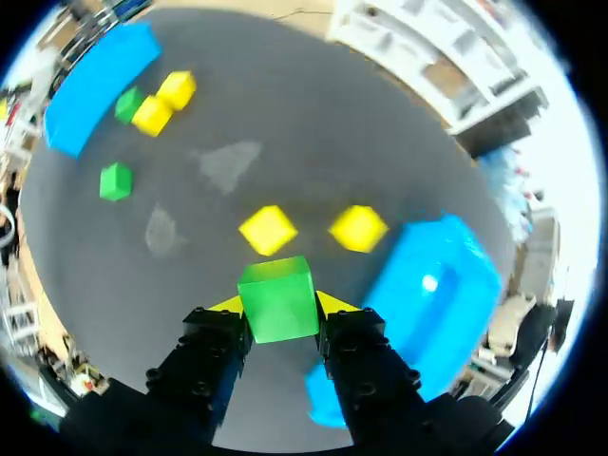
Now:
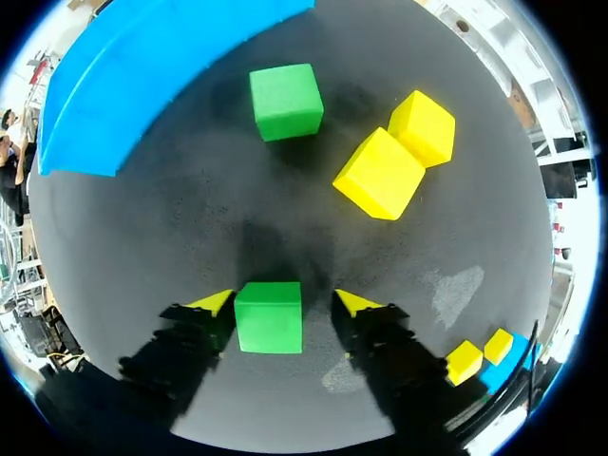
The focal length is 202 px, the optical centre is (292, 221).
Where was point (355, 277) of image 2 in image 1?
[148, 165]
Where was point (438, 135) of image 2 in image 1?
[167, 95]
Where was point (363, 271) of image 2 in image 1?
[151, 161]
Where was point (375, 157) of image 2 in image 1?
[141, 115]
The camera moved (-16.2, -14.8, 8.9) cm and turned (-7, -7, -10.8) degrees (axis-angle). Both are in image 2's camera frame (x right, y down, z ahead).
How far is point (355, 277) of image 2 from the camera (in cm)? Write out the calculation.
Match in image 1: (148, 165)
Lens distortion: too large to triangulate
Estimated depth ≈ 10.2 cm
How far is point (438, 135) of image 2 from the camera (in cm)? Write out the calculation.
Match in image 1: (167, 95)
Lens distortion: too large to triangulate
Estimated depth ≈ 7.0 cm
